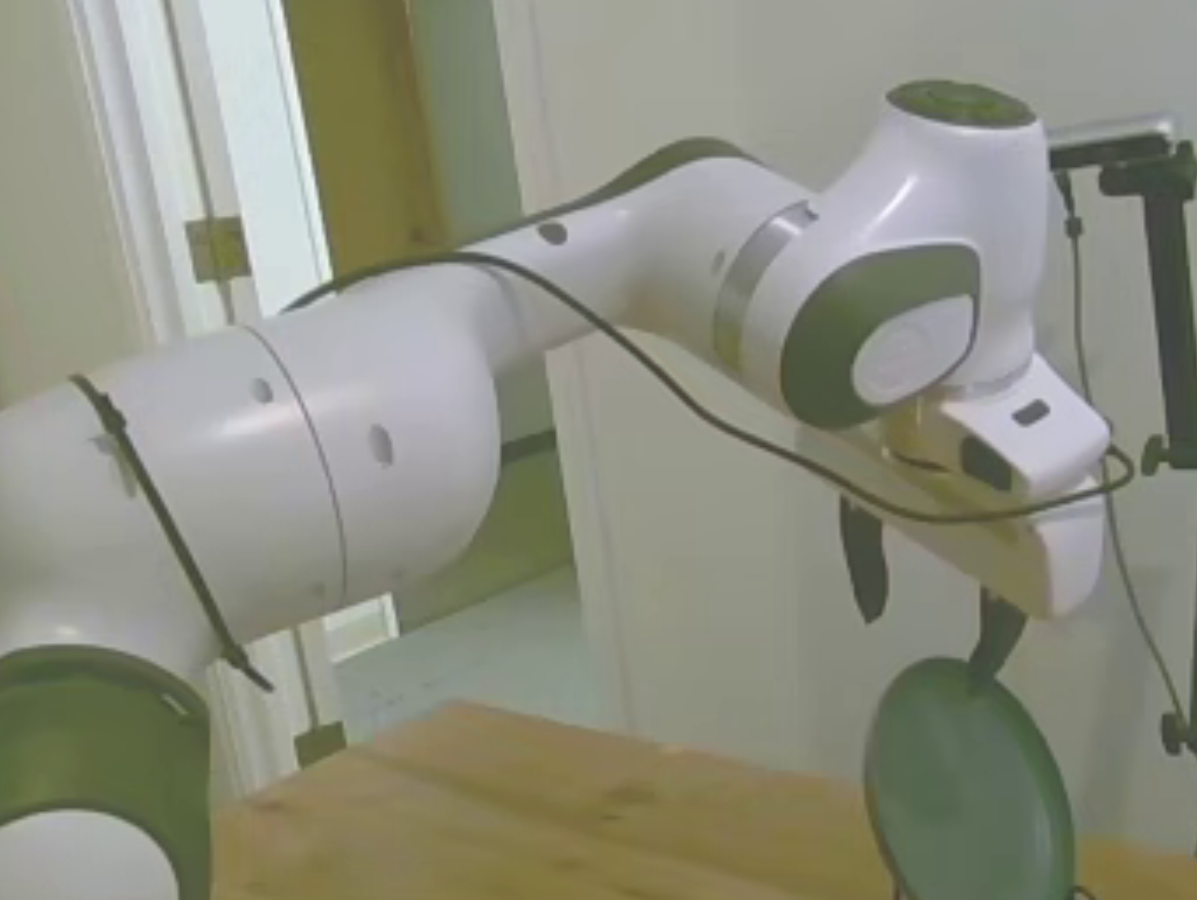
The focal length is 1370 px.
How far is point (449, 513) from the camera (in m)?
0.481
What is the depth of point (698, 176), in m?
0.641
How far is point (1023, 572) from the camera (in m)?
0.704
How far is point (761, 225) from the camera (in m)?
0.604
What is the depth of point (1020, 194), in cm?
60.9
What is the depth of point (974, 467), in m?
0.674
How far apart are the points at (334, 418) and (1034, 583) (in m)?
0.395
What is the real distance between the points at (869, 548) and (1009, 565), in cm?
12.3
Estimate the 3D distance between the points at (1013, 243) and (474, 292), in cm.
24.6
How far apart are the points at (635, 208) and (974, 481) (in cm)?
21.6
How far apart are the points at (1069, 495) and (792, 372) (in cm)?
17.7
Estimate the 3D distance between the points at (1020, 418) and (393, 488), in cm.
34.1
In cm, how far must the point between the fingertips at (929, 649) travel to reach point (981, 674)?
5.6
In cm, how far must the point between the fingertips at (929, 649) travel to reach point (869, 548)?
7.5
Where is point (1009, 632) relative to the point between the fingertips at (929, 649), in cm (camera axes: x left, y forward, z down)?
-3.2, -6.7, -1.5
